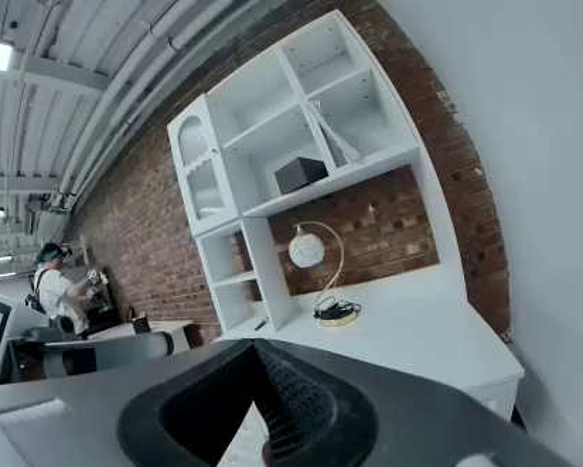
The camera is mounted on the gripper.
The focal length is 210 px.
how far away is the dark box at pixel (299, 173) from the camera in this shot
A) 47.7 in
B) 28.5 in
C) 17.0 in
D) 80.0 in

B

What's the range from the camera to the spot at (394, 269)?
A) 71.6 in
B) 37.2 in

B

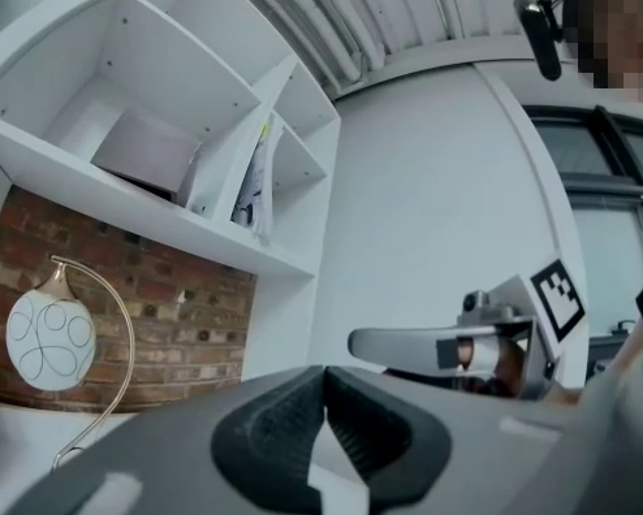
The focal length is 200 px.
how far away is the books at pixel (251, 187) from the camera in this shot
A) 1.5 in
B) 6.7 in
C) 3.2 in
D) 14.3 in

D

What's the range from the camera to the spot at (285, 281)?
A) 22.6 in
B) 16.0 in
C) 11.3 in

A

